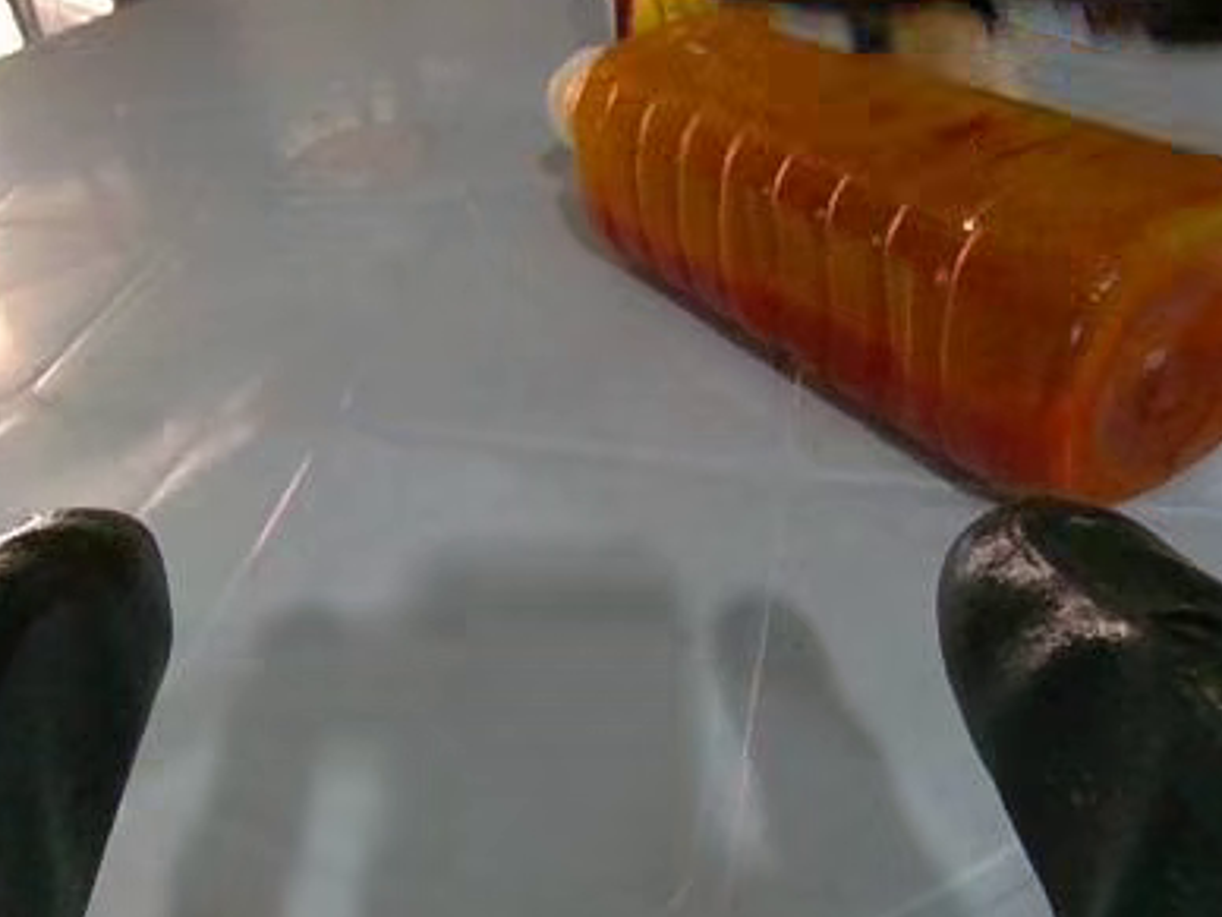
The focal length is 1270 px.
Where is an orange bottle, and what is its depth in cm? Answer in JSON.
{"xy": [927, 253], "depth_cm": 23.2}
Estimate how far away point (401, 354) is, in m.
0.341
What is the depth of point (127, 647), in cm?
9.4
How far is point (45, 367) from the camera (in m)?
0.391
